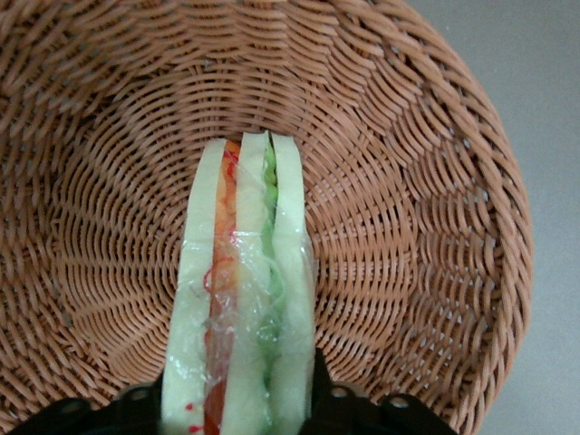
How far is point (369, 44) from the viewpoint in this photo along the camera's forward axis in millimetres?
146

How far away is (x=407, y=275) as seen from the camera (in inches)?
7.70

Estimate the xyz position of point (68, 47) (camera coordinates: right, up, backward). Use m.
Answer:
(-0.101, 0.079, -0.158)

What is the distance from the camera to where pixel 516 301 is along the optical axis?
152mm

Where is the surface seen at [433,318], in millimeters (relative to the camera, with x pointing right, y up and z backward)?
(74, -51, -185)

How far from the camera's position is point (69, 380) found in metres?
0.209

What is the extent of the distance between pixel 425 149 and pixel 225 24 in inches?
4.29

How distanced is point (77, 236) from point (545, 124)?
26.5 centimetres

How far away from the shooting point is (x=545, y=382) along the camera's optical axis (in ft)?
0.712

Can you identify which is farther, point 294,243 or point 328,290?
point 328,290

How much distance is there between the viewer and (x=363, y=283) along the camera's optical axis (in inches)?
7.69

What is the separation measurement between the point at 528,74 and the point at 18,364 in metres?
0.317

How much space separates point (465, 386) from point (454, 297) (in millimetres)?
41

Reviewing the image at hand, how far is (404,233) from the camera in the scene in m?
0.190

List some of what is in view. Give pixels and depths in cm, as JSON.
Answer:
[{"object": "sandwich", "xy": [243, 300], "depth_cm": 12.6}, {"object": "basket", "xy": [408, 227], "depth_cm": 18.9}]

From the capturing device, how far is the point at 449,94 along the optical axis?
0.139 meters

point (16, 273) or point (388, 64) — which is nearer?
point (388, 64)

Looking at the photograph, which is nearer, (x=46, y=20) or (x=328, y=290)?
(x=46, y=20)
